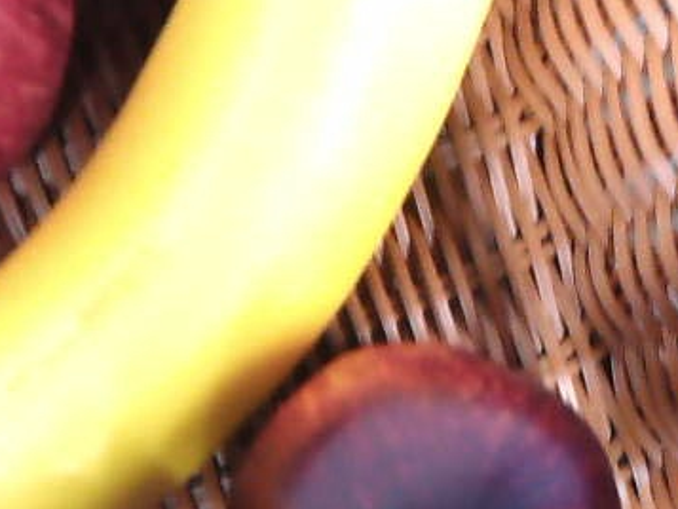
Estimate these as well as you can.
From the camera's point of view, how much farther is point column 532, row 14 than point column 325, row 97?
a: 4.0 cm
b: 11.8 cm
c: 6.9 cm
d: 2.3 cm
a
Give the 3D distance separating point column 325, row 97 and point column 101, row 156.
a: 7.9 cm
b: 3.8 cm
b
How far off is point column 496, row 449 from whoever took this picture?
a: 1.0 cm
b: 4.8 cm
c: 2.2 cm
d: 10.3 cm
d
Measure the straight-line distance from point column 376, row 306 to point column 532, row 14.
a: 6.1 cm
b: 10.4 cm
a
Say the depth of point column 171, row 462.
a: 8.4 cm
b: 19.9 cm
c: 5.4 cm
d: 12.9 cm
d
How far away does point column 376, row 306 sit from the point where this was shot?
a: 16.4 cm
b: 24.8 cm
c: 10.9 cm
d: 7.2 cm
a
Can you tell how far point column 101, row 156 is from the camera?
a: 13.6 cm
b: 9.3 cm
a
Depth estimate for point column 401, row 31, please.
a: 11.8 cm
b: 4.6 cm
c: 7.4 cm
d: 2.9 cm
a
